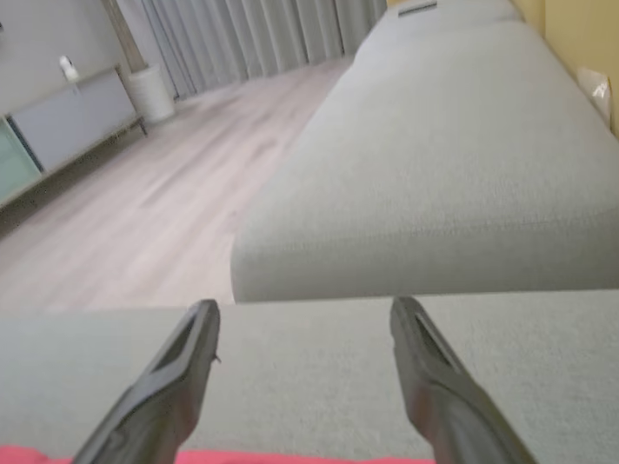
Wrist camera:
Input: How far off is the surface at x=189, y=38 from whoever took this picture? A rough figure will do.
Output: 385 cm
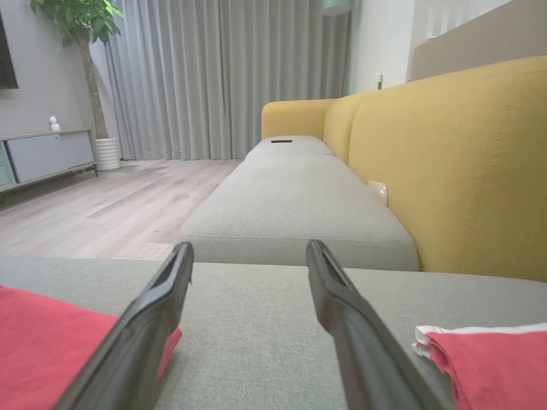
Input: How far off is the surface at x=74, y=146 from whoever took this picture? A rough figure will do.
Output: 251 cm
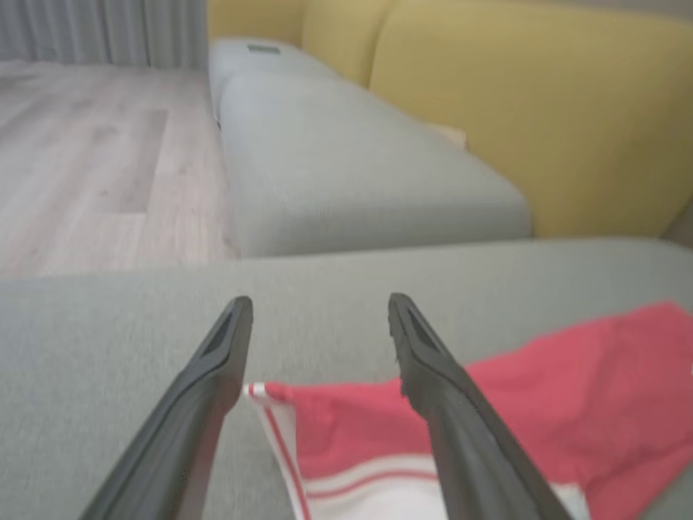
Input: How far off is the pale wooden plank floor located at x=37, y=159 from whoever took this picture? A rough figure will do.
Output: 127 cm
